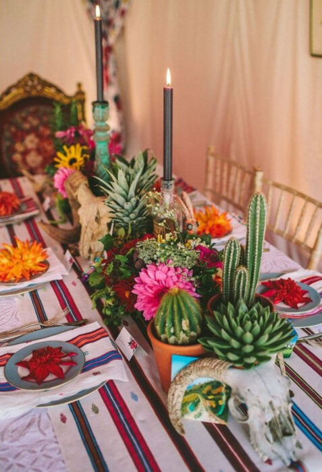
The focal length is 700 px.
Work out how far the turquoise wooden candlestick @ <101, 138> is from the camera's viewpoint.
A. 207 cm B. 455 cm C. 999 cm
A
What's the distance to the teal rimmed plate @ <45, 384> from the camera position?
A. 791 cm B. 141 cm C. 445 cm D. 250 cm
B
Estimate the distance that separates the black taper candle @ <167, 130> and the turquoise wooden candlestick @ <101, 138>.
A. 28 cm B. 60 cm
B
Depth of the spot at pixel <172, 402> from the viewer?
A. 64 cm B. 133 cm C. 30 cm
B
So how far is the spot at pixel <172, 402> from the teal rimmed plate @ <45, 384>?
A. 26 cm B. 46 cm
A
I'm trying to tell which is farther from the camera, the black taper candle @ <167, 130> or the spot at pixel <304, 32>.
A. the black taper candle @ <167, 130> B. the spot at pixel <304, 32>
B
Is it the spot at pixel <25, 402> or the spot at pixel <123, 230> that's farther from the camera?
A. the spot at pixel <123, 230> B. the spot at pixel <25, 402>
A
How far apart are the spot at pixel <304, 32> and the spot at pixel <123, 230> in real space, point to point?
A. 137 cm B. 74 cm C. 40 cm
A
